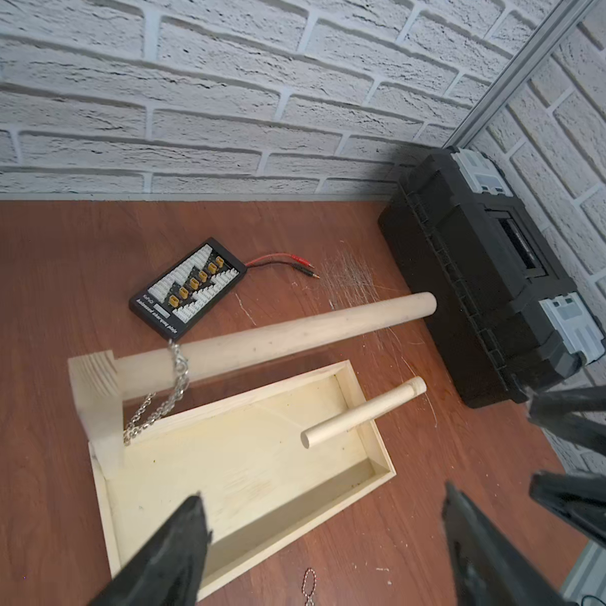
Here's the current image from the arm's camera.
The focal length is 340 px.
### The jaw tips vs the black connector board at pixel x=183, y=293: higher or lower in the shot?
lower

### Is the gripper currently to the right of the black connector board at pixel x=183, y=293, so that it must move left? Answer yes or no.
yes

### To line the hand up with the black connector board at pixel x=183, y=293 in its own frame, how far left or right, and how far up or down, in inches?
7.1 inches to the left / 3.3 inches down

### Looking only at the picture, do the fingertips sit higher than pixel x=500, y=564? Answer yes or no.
yes

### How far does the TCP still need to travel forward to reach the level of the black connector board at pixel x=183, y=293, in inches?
12.8 inches

